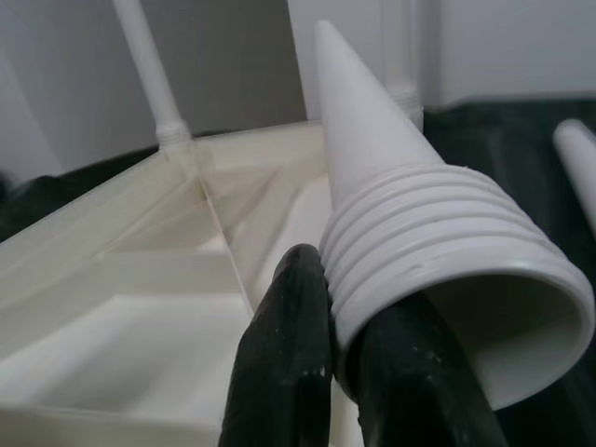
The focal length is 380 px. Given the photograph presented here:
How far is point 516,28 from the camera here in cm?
40.5

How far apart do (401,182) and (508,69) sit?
1.454ft

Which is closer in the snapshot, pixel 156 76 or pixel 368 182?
pixel 368 182

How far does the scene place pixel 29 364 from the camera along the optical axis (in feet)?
0.718

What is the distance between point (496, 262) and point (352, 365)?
29 mm

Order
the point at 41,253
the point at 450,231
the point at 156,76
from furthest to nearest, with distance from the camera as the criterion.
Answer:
1. the point at 156,76
2. the point at 41,253
3. the point at 450,231

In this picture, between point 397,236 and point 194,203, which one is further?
point 194,203

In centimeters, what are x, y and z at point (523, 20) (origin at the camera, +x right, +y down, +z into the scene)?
(24.1, -21.1, 39.9)

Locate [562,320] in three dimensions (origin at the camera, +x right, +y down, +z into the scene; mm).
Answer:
(47, 18, 67)

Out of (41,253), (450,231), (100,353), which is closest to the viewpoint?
(450,231)

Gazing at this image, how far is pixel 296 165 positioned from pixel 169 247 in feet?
0.560

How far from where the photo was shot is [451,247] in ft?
0.196

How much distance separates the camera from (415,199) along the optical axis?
0.068 metres

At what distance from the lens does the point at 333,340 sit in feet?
0.214

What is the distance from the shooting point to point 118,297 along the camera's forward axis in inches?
10.59

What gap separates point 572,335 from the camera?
0.066 metres

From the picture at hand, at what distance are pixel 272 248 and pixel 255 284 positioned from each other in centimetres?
4.8

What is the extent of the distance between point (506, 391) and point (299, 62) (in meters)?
0.560

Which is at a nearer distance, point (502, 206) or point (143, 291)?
point (502, 206)

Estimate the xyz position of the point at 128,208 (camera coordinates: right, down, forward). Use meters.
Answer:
(-0.179, -0.011, 0.402)

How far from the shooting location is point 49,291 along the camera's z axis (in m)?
0.275

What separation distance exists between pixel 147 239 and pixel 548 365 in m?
0.326

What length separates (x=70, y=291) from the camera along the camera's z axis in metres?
0.274
